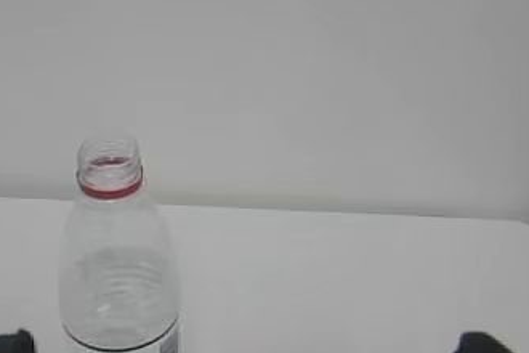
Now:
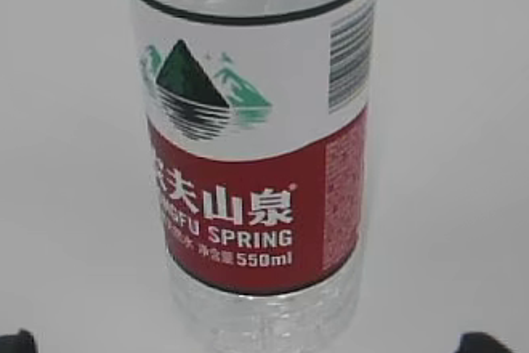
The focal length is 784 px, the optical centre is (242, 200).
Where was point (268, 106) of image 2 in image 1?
out of view
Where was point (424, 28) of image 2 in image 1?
[222, 252]
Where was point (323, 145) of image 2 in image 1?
out of view
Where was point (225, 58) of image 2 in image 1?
out of view
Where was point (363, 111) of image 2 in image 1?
out of view
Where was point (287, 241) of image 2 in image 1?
out of view
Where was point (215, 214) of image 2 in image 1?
out of view
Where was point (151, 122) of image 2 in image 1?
out of view
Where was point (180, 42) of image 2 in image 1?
out of view
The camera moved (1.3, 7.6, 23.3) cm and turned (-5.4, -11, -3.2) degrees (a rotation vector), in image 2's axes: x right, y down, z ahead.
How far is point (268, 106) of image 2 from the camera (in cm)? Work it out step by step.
Same point in image 1: out of view, so can't triangulate
Depth ≈ 18.9 cm
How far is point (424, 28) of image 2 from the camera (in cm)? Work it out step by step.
Same point in image 1: (222, 252)
Lens distortion: small
With the camera's turn undone = (222, 252) rotated by (5.4, 11, 3.2) degrees = (373, 181)
Disparity in y = 181 - 28 = 153 px
Pixels from centre = 181 - 200 = -19 px
Depth = (focal length × move down - pixels from centre × move ahead) / disparity = (784 × 7.6 - (-19) × 23.3) / 153 = (5958.4 - (-442.7)) / 153 = 6401.1 / 153 = 41.8 cm
